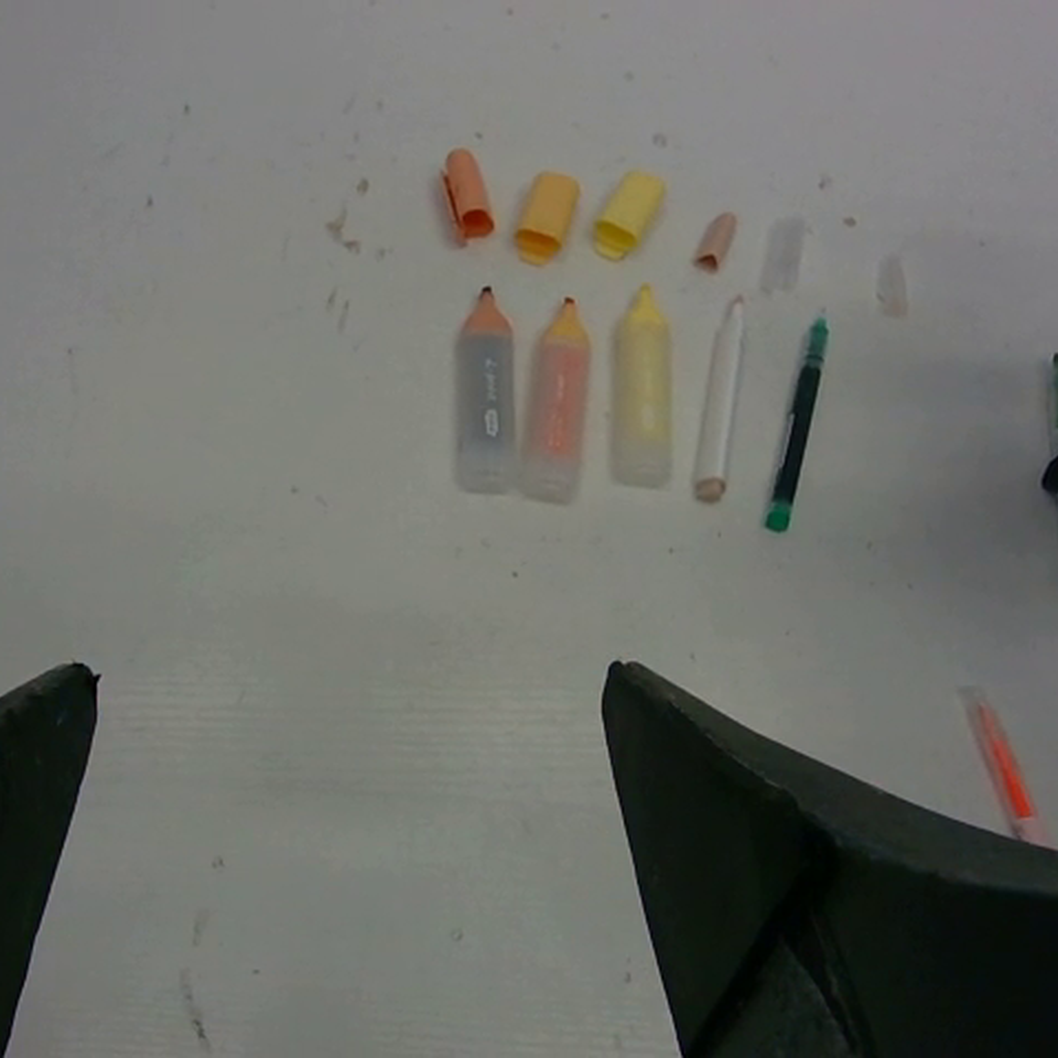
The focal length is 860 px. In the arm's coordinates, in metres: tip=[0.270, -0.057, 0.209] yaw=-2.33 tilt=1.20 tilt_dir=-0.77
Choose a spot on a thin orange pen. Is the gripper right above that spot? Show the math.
Thin orange pen: pixel (1003, 770)
Where the gripper would land: (362, 778)
Offset right in the image ≈ 0.263 m
Offset up in the image ≈ 0.003 m
Image right, in the arm's axes = (cos(yaw), sin(yaw)) = (cos(-2.33), sin(-2.33)) = (-0.688, -0.725)
Image up, in the arm's axes = (-sin(yaw), cos(yaw)) = (0.725, -0.688)
Move = offset right * image right + offset up * image up = 0.263 * (-0.688, -0.725) + 0.003 * (0.725, -0.688) = (-0.179, -0.193) m
Goal = tip + move = (0.270, -0.057) + (-0.179, -0.193) = (0.091, -0.250) m
Length of the move = sqrt((-0.179)^2 + (-0.193)^2) = 0.263 m
Lined up (within 0.02 m)? 0.263 >= 0.02, so no
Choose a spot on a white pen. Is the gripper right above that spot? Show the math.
White pen: pixel (715, 439)
Where the gripper would land: (362, 778)
Offset right in the image ≈ 0.157 m
Offset up in the image ≈ 0.147 m
Image right, in the arm's axes = (cos(yaw), sin(yaw)) = (cos(-2.33), sin(-2.33)) = (-0.688, -0.725)
Image up, in the arm's axes = (-sin(yaw), cos(yaw)) = (0.725, -0.688)
Move = offset right * image right + offset up * image up = 0.157 * (-0.688, -0.725) + 0.147 * (0.725, -0.688) = (-0.001, -0.215) m
Goal = tip + move = (0.270, -0.057) + (-0.001, -0.215) = (0.269, -0.272) m
Length of the move = sqrt((-0.001)^2 + (-0.215)^2) = 0.215 m
Lined up (within 0.02 m)? 0.215 >= 0.02, so no
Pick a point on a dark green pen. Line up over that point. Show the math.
Dark green pen: pixel (807, 384)
Where the gripper would land: (362, 778)
Offset right in the image ≈ 0.206 m
Offset up in the image ≈ 0.178 m
Image right, in the arm's axes = (cos(yaw), sin(yaw)) = (cos(-2.33), sin(-2.33)) = (-0.688, -0.725)
Image up, in the arm's axes = (-sin(yaw), cos(yaw)) = (0.725, -0.688)
Move = offset right * image right + offset up * image up = 0.206 * (-0.688, -0.725) + 0.178 * (0.725, -0.688) = (-0.013, -0.272) m
Goal = tip + move = (0.270, -0.057) + (-0.013, -0.272) = (0.257, -0.329) m
Length of the move = sqrt((-0.013)^2 + (-0.272)^2) = 0.272 m
Already lined up (within 0.02 m)? 0.272 >= 0.02, so no
